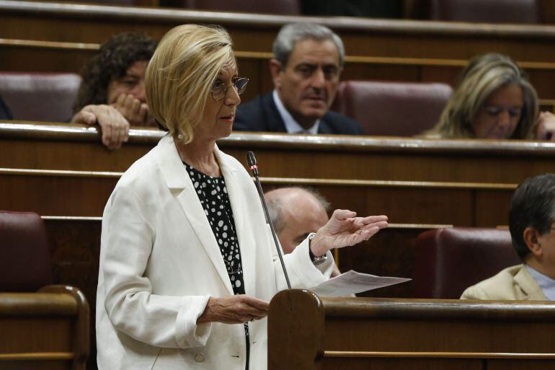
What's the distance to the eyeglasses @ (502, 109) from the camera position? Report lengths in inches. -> 155.2 in.
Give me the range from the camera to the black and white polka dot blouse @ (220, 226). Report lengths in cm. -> 267.3 cm.
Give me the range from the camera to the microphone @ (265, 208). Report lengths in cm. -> 265.5 cm.
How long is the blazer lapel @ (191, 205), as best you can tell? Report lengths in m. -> 0.300 m.
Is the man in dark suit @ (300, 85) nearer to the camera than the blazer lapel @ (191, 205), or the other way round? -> The blazer lapel.
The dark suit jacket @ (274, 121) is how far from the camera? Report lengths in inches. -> 154.5 in.
